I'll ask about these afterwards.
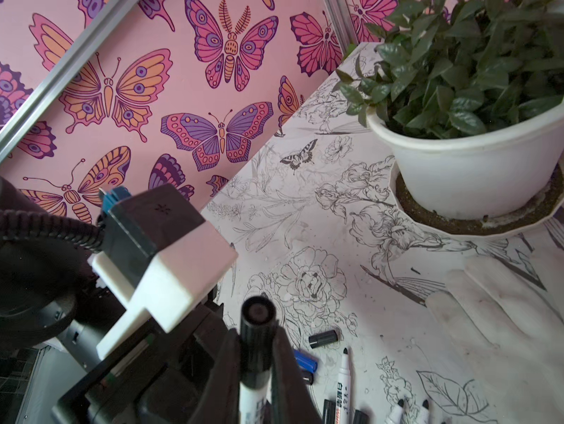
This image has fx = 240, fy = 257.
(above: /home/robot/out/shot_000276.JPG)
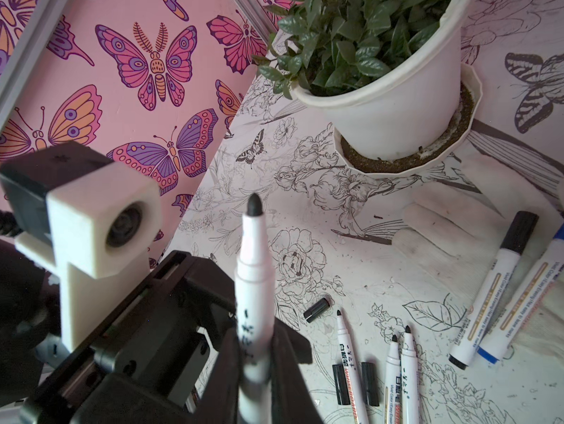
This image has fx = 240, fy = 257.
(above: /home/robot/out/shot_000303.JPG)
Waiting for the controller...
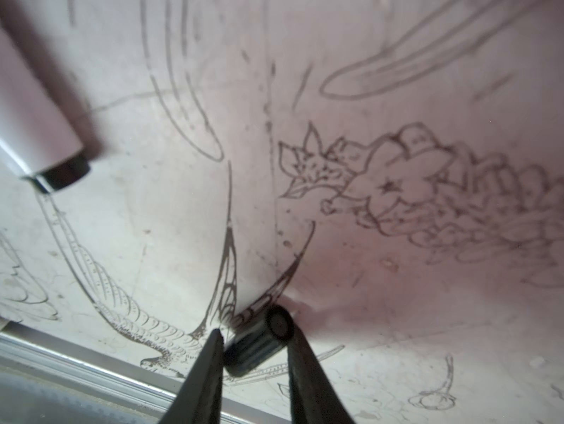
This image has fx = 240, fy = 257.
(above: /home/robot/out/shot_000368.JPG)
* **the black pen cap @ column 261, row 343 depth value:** 0.081 m
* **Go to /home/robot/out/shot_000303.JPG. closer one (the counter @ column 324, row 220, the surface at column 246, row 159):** the counter @ column 324, row 220
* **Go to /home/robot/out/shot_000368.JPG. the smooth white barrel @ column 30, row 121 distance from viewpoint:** 0.041 m
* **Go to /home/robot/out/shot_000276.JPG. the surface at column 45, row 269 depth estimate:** 0.117 m
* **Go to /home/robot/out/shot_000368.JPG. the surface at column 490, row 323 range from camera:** 0.082 m
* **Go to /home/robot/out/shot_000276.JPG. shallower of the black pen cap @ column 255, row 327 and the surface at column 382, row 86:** the black pen cap @ column 255, row 327
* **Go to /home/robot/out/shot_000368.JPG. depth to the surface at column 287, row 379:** 0.130 m
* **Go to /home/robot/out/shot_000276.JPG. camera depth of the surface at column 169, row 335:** 0.127 m
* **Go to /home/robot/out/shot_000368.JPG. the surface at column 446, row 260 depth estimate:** 0.068 m
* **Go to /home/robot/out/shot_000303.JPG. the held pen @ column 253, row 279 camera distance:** 0.073 m
